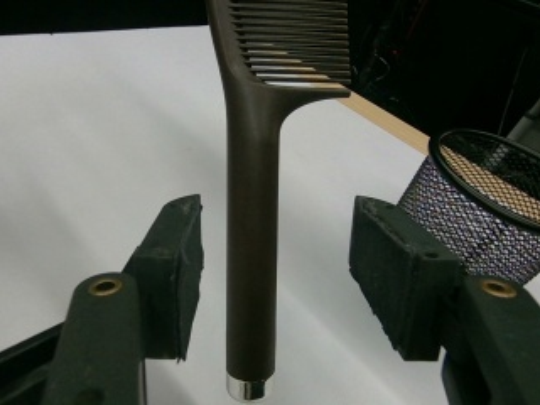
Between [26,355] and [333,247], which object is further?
[333,247]

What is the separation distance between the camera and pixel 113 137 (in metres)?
0.295

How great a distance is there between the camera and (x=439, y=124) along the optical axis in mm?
1606

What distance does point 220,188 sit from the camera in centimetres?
28.2

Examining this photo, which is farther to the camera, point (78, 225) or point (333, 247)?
point (333, 247)

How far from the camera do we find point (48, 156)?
259 millimetres

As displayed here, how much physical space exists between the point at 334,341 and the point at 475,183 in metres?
0.136

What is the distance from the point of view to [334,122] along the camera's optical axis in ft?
1.358

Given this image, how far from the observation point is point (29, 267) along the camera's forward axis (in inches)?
7.57

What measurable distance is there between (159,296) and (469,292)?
57 millimetres

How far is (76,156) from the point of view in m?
0.267

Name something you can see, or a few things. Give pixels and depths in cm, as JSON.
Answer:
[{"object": "handle", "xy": [252, 253], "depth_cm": 11.7}, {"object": "small silver cap", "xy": [250, 388], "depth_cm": 12.7}]

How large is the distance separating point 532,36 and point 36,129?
172.1cm

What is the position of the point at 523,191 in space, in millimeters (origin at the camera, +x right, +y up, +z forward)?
(149, 7, 225)

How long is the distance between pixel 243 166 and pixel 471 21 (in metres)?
1.715

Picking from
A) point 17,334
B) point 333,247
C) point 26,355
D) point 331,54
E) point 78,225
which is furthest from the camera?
point 333,247

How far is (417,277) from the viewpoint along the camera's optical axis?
7.2 cm

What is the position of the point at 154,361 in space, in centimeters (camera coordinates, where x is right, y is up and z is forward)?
(-5.6, -7.8, 17.4)
